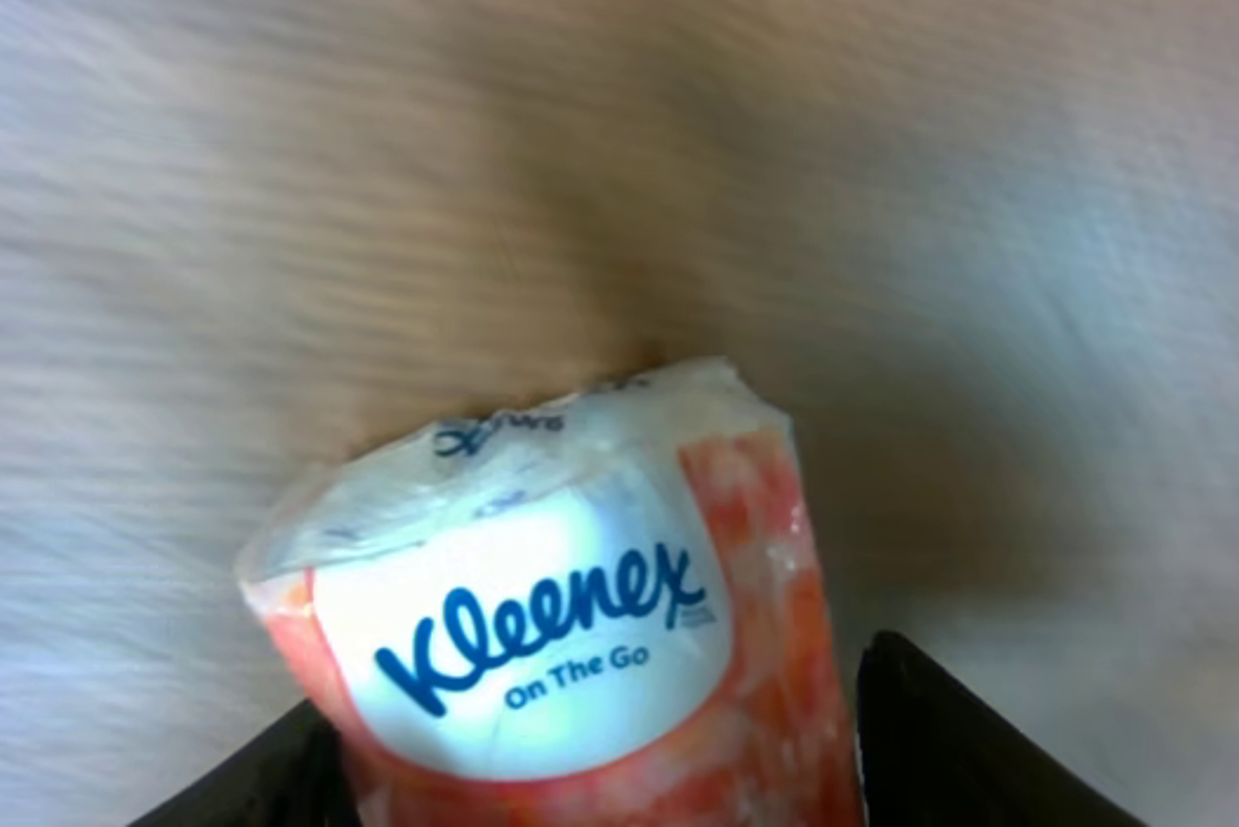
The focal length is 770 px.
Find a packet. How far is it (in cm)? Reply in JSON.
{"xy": [535, 599], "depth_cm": 6.3}
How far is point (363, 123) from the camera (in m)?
0.078
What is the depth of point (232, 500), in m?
0.086
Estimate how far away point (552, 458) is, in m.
0.066
